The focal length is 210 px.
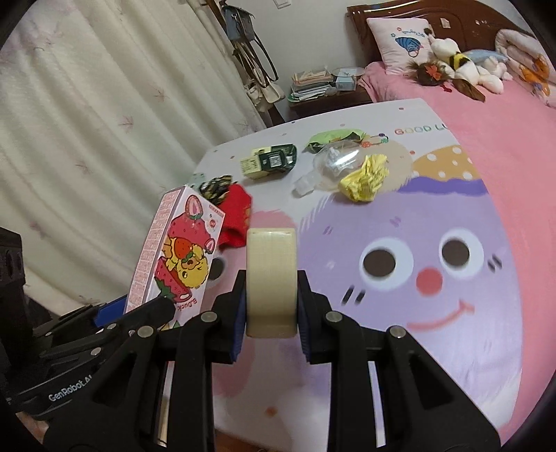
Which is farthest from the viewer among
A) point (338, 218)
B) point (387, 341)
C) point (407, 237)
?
point (338, 218)

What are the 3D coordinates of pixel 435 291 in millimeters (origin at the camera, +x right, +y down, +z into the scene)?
(175, 78, 172)

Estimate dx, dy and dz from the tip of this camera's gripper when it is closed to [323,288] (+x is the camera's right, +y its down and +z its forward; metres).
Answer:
(0.058, 0.045, 0.110)

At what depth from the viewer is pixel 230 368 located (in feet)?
0.72

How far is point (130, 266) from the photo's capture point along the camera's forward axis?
1.484ft

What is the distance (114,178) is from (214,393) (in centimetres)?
53.9

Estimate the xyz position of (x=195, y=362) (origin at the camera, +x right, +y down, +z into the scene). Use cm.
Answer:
(-2.4, 4.4, 5.2)

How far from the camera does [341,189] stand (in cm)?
29.3

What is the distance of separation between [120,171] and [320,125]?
1.729 feet

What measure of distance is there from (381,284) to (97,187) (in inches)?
23.95

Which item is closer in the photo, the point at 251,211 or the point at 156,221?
the point at 156,221

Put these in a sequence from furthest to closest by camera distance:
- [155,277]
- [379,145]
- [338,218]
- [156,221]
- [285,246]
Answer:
1. [379,145]
2. [338,218]
3. [156,221]
4. [155,277]
5. [285,246]

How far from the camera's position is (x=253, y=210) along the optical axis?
37.7 cm

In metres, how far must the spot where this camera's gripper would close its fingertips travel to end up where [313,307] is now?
0.05

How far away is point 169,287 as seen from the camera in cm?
14.4

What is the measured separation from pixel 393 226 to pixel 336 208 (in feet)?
0.29

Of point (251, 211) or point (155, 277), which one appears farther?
point (251, 211)

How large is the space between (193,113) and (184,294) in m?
0.73

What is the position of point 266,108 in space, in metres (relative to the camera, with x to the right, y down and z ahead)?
(-0.040, -0.646, 1.134)

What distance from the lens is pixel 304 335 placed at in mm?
76

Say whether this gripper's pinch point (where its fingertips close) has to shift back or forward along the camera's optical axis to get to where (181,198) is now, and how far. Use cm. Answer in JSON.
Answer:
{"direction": "forward", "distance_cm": 4.6}

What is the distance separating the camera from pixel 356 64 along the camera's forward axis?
1.06 meters

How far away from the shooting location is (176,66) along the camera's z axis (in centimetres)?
57.8

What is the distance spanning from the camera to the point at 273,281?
0.328ft

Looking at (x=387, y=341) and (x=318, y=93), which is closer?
(x=387, y=341)

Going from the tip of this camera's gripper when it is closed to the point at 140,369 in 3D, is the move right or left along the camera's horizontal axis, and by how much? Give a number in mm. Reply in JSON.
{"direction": "left", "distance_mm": 42}

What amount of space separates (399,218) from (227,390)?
0.31m
